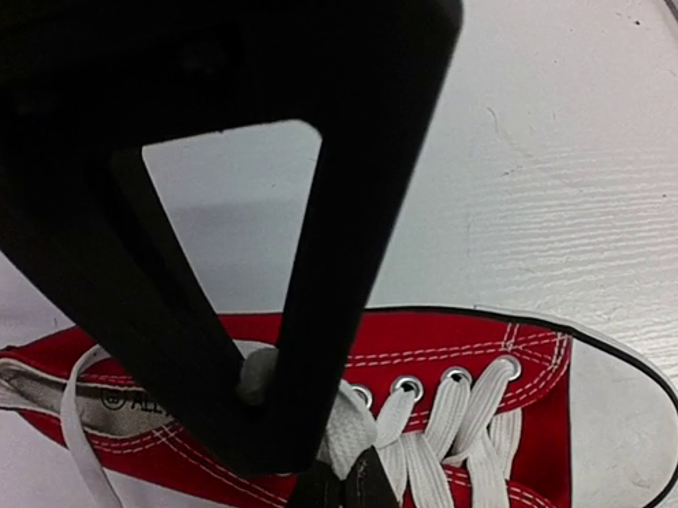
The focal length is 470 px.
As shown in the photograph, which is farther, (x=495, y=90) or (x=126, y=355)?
(x=495, y=90)

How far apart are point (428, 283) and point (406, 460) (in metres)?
0.086

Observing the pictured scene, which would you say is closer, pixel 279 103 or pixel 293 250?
pixel 279 103

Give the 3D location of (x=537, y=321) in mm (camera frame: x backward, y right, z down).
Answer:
(-150, 68, 24)

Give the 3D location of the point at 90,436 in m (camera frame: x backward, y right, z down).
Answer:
(-0.123, -0.076, 0.057)

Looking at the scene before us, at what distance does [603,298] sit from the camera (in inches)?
6.92

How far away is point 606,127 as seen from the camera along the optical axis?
0.205 m

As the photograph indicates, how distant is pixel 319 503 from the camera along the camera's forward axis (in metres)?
0.071

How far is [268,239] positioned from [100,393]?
10.1cm

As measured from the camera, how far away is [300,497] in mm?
73

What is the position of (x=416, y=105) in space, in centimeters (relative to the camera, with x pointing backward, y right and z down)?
(-4.1, 0.7, -1.4)

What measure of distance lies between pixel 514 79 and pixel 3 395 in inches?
10.63

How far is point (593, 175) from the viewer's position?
7.74 inches

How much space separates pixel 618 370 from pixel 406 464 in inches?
2.93

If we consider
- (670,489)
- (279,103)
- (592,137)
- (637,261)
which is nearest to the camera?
(279,103)

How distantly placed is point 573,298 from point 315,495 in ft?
0.486

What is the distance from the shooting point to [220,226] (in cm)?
21.6

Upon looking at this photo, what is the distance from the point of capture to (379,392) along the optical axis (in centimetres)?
13.4

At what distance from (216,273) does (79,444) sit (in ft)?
0.335

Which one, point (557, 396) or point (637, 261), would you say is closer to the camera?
point (557, 396)

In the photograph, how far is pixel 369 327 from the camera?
152 millimetres

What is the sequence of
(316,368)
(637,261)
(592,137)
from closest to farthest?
(316,368) → (637,261) → (592,137)

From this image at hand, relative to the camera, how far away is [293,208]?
213 millimetres
